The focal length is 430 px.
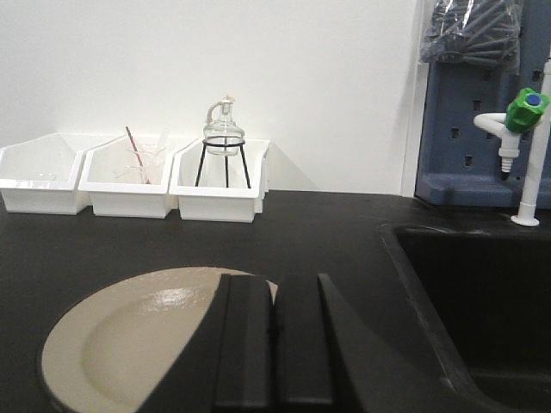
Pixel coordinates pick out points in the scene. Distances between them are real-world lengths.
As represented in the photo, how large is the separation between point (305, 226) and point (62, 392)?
49.4 cm

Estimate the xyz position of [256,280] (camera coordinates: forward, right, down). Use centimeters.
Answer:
(11.1, -0.5, 2.3)

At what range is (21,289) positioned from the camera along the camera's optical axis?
523 mm

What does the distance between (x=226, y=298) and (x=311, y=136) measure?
83.5 cm

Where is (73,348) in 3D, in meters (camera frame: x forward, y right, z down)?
(0.352, -0.165, 0.128)

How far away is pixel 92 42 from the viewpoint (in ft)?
2.924

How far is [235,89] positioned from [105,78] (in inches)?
10.95

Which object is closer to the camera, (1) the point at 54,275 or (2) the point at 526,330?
(1) the point at 54,275

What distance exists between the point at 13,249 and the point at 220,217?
315 millimetres

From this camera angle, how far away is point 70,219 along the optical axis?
75.0cm

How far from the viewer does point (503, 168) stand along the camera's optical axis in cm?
60.9

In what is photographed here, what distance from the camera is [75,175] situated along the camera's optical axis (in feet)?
2.445

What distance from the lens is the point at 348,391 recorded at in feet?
0.235

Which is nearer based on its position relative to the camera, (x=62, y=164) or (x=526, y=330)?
(x=526, y=330)

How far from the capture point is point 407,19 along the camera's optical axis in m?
0.841

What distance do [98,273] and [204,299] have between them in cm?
20.5

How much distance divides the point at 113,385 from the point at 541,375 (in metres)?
0.759

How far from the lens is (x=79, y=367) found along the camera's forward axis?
33.3cm

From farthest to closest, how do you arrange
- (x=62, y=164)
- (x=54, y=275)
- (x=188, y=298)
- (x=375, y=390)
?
(x=62, y=164)
(x=54, y=275)
(x=188, y=298)
(x=375, y=390)

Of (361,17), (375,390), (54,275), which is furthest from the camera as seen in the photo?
(361,17)

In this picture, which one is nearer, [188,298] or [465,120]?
[188,298]

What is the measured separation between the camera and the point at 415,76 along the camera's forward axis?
86.4 centimetres

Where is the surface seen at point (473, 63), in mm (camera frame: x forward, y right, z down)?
(777, 359, -235)
